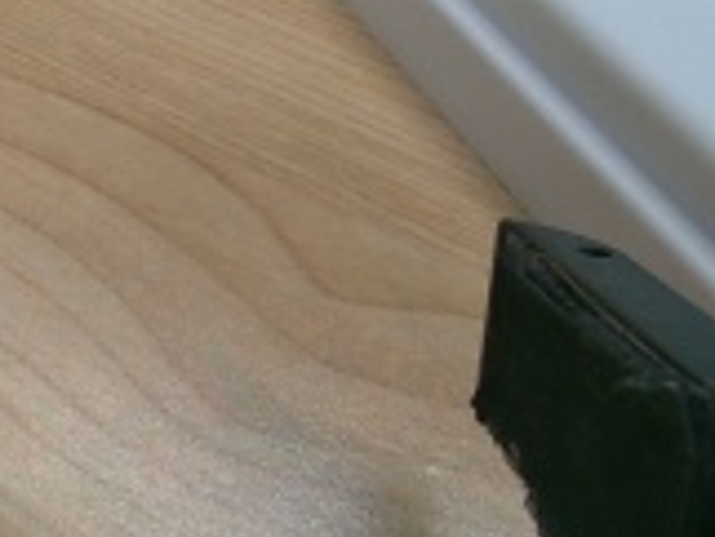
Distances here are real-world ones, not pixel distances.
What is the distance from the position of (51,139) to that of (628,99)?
0.085 meters

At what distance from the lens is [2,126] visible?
15.0 centimetres

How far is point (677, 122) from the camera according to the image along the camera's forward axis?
0.136 metres

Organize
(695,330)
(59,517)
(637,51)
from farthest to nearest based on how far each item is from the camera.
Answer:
(637,51) > (59,517) > (695,330)

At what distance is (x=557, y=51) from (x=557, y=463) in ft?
0.237

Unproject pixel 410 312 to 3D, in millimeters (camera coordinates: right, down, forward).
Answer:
(7, 6, 144)

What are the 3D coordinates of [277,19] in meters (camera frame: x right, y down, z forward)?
(-0.015, -0.044, 0.173)

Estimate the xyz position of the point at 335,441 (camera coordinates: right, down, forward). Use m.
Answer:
(-0.004, 0.023, 0.131)

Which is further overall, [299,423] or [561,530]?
[299,423]

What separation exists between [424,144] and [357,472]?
58 mm

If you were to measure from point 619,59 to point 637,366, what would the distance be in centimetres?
7.0

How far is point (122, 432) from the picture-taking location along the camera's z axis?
0.126 metres

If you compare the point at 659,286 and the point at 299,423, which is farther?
the point at 299,423

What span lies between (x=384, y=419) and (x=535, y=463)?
40 mm

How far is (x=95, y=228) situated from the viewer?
0.142m

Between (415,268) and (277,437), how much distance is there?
35mm

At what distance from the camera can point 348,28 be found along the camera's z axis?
0.174m

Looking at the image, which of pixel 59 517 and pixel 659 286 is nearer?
pixel 659 286

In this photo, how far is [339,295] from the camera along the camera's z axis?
0.144 m

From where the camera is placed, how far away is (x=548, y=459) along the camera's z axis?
0.095 meters

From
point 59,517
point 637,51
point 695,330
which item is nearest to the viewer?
point 695,330

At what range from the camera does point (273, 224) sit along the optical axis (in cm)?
14.8

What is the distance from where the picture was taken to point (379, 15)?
0.170 m
